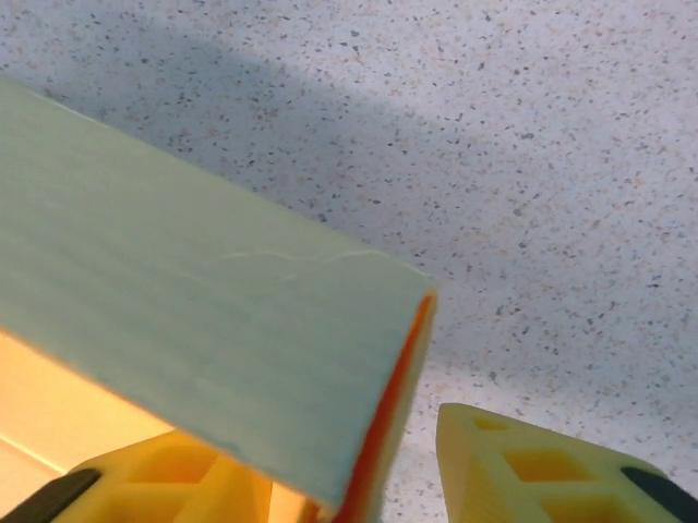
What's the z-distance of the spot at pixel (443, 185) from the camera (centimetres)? 22.0 centimetres
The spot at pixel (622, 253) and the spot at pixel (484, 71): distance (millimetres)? 123 millimetres
